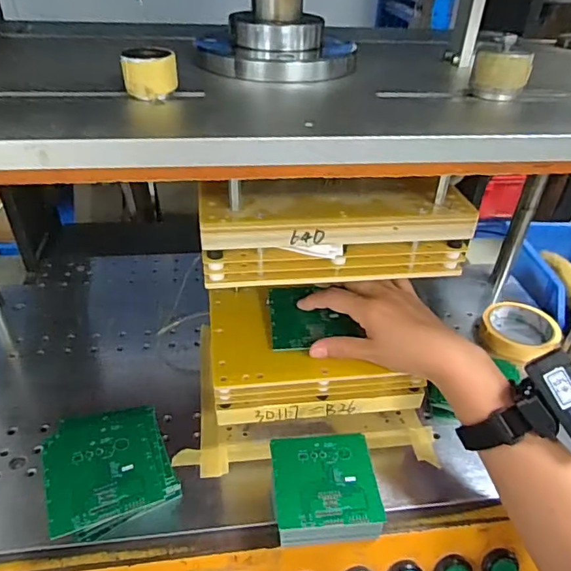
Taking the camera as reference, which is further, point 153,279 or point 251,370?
point 153,279

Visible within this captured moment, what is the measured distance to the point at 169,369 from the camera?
553 millimetres

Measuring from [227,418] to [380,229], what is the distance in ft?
0.71

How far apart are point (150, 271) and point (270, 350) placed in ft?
1.02

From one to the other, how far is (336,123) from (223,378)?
23.6cm

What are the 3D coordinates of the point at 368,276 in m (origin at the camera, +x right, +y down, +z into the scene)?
(0.063, -0.006, 0.384)

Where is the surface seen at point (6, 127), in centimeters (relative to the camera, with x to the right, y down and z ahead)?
(-15.7, -8.8, 29.1)

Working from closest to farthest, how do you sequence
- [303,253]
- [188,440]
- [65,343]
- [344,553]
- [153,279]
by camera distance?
[303,253] < [344,553] < [188,440] < [65,343] < [153,279]

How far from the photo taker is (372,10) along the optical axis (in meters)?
1.79

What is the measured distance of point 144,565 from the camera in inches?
14.82

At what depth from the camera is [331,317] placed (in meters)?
0.48

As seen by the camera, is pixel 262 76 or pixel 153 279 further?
pixel 153 279

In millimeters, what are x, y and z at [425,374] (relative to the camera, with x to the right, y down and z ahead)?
(117, 74, 408)

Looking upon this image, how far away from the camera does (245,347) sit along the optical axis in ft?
1.50

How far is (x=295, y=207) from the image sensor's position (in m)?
0.36

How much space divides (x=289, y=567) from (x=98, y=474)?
172 mm

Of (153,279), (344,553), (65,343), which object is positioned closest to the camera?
(344,553)

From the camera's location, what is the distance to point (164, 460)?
40.5 cm

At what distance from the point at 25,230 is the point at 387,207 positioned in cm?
50.5

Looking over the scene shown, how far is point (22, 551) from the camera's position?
373mm

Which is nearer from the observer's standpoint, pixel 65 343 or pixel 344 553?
pixel 344 553

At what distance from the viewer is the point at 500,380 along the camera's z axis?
38.6 cm

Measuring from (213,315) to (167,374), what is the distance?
0.11 metres
